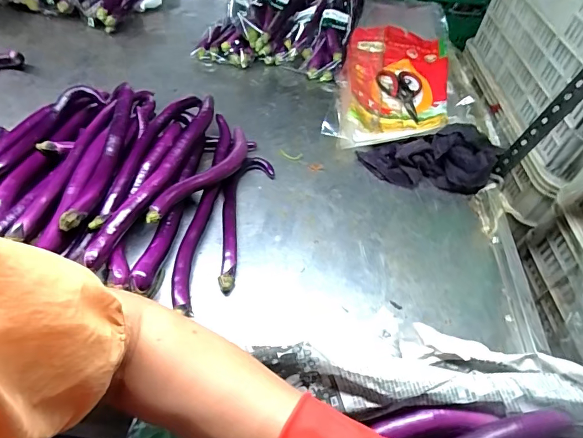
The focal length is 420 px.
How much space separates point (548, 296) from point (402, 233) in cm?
38.6

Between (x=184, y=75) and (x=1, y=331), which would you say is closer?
(x=1, y=331)

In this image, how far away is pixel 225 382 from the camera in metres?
0.29

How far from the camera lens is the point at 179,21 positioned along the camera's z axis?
3.484ft

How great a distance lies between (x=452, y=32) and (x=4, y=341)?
147.4 centimetres

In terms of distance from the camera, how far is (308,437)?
27.8 cm

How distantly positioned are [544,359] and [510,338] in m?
0.13

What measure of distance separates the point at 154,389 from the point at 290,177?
0.49 m

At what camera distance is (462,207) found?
0.73 metres

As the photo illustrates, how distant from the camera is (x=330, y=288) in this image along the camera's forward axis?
0.60m

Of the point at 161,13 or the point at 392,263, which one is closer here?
the point at 392,263

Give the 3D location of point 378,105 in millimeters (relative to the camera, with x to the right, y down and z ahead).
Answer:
(177, -231, 872)

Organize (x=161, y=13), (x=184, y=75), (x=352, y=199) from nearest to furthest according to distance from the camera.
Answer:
(x=352, y=199), (x=184, y=75), (x=161, y=13)

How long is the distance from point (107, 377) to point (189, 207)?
41.9 cm

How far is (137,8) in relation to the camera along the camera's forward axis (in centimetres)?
106.1

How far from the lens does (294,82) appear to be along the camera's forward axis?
947 millimetres

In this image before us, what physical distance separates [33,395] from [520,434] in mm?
384

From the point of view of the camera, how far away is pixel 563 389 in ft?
1.40

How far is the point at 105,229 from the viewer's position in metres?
0.55

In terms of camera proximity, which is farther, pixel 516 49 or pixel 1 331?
pixel 516 49

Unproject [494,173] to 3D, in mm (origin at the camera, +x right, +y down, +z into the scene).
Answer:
(343, -77, 736)

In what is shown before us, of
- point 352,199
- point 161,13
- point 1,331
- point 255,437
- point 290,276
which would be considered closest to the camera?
point 1,331

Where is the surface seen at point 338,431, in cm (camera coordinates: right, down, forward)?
(3.1, 14.1, 28.2)
